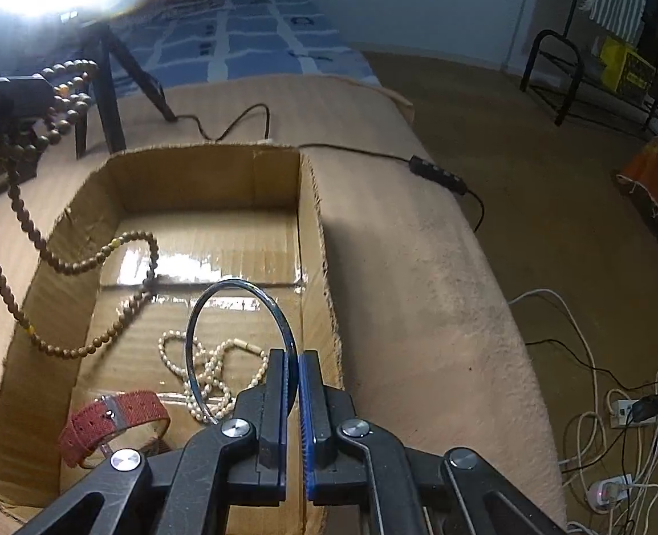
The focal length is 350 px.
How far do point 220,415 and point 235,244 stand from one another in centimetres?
13.2

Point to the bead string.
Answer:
(68, 264)

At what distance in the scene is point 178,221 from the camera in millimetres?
271

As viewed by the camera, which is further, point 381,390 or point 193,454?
point 381,390

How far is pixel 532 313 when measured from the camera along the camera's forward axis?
670 mm

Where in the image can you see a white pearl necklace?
[204, 373]

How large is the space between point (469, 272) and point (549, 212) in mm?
829

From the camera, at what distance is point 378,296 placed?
0.257 meters

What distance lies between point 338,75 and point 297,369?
0.512 m

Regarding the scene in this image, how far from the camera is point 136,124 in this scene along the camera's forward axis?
0.378m

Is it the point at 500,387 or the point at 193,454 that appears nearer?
the point at 193,454

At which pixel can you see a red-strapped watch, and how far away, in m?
(112, 421), 0.125 m

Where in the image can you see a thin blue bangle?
(220, 298)

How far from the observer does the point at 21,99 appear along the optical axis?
3.34 inches

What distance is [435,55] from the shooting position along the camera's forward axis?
1.535 meters

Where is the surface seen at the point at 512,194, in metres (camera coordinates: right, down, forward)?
(0.544, -0.209, 0.914)

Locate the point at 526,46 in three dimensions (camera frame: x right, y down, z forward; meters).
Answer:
(1.166, -1.229, 1.469)

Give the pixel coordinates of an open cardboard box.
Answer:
(311,224)

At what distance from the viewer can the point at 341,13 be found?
1306 millimetres

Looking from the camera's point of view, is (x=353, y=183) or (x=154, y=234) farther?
(x=353, y=183)

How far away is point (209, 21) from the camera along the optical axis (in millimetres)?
726

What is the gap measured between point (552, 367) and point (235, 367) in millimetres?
664
